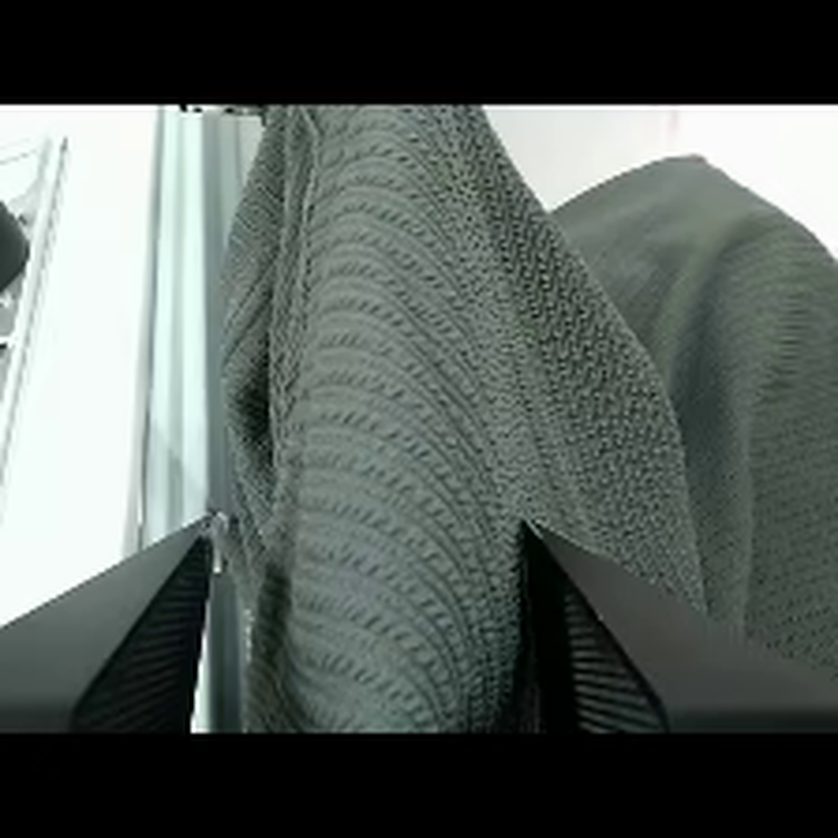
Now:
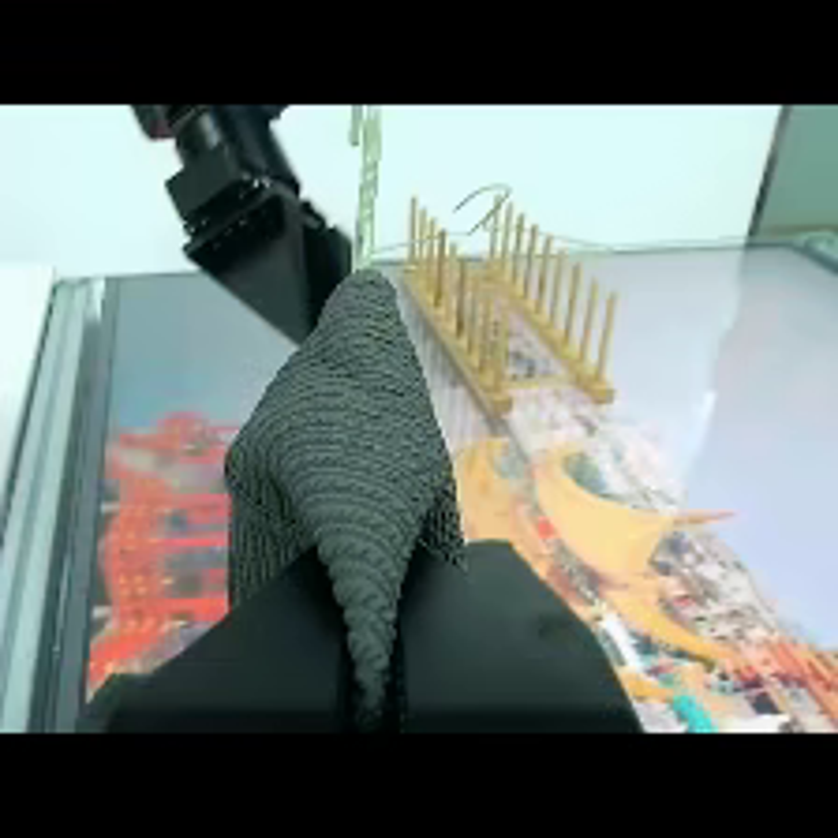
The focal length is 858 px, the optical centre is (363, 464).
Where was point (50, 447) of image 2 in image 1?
[182, 184]
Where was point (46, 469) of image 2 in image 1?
[182, 206]
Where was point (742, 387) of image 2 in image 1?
out of view
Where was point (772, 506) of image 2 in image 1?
out of view
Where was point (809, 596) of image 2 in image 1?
out of view
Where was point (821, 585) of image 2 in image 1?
out of view
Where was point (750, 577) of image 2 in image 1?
out of view
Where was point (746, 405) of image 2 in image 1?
out of view
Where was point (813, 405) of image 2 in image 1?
out of view
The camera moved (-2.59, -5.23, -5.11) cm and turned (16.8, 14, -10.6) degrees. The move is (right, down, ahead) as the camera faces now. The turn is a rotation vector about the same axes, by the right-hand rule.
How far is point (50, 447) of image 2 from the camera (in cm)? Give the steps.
Match in image 1: (182, 184)
Lens distortion: small
Corrected for the turn = (182, 184) rotated by (-16.8, -14, 10.6) degrees = (-1, 385)
Disparity in y = 385 - 447 = -62 px
Pixels from centre = 385 - 464 = -79 px
Depth = (focal length × move down - pixels from centre × move ahead) / disparity = (858 × (-5.23) - (-79) × (-5.11)) / (-62) = (-4487.34 - 403.69) / (-62) = -4891.03 / (-62) = 78.9 cm
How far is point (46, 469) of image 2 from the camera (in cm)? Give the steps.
Match in image 1: (182, 206)
Lens distortion: small
Corrected for the turn = (182, 206) rotated by (-16.8, -14, 10.6) degrees = (-8, 406)
Disparity in y = 406 - 469 = -63 px
Pixels from centre = 406 - 464 = -58 px
Depth = (focal length × move down - pixels from centre × move ahead) / disparity = (858 × (-5.23) - (-58) × (-5.11)) / (-63) = (-4487.34 - 296.38) / (-63) = -4783.72 / (-63) = 75.9 cm
